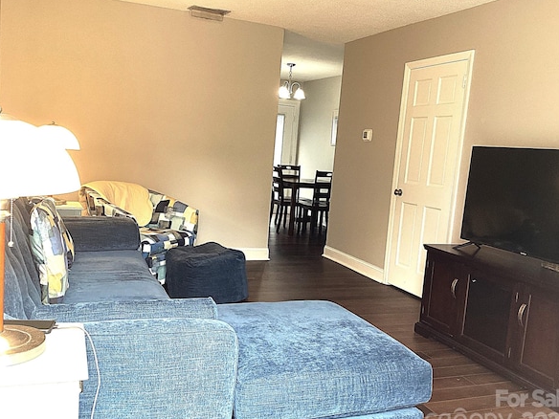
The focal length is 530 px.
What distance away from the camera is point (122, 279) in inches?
112

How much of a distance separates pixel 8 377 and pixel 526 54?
364 centimetres

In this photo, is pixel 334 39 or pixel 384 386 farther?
pixel 334 39

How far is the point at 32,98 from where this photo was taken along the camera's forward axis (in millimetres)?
4796

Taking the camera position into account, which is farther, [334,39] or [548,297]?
[334,39]

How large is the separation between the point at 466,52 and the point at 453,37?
247mm

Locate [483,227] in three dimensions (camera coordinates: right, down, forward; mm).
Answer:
(1361, 118, 3502)

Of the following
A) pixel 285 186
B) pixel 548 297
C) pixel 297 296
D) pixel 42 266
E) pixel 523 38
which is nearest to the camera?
pixel 42 266

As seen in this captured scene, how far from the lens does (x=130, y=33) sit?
5.04 m

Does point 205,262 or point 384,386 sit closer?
point 384,386

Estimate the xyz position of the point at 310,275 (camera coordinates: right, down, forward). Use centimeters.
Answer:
(30, 65, 516)

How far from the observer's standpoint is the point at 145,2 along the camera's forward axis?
4960 millimetres

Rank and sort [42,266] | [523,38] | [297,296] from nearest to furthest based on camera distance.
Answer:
1. [42,266]
2. [523,38]
3. [297,296]

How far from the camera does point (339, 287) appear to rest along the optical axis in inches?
189

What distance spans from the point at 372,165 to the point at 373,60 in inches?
42.1

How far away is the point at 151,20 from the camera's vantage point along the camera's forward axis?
16.7ft

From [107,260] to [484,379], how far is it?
2339mm

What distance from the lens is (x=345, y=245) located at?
5.79 m

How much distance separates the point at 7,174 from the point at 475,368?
9.41 feet

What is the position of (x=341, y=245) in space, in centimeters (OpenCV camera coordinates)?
(69, 40, 586)

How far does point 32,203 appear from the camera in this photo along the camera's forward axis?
2.87m

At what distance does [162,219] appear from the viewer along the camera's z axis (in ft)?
16.0

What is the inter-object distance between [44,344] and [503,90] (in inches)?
139
